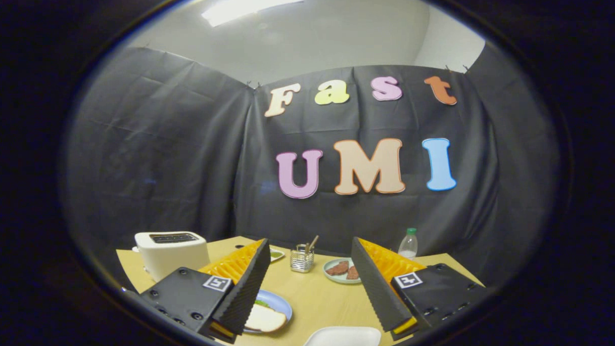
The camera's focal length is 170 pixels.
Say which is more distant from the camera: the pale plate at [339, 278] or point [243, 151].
Looks like point [243, 151].
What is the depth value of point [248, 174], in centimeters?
Approximately 108.2 centimeters.
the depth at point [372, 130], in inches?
About 32.6 inches.
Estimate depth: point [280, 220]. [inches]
37.1 inches or so.
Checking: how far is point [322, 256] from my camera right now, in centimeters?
It's roughly 67.2 centimeters from the lens.
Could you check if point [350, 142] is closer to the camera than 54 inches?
Yes
